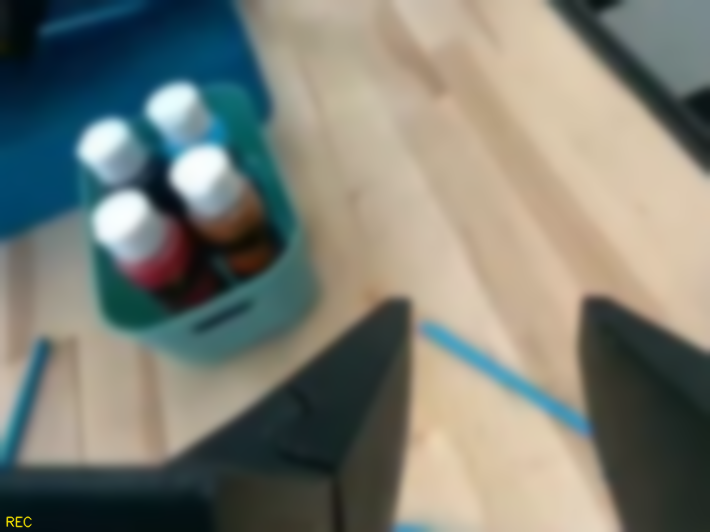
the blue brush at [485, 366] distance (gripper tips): 227 mm
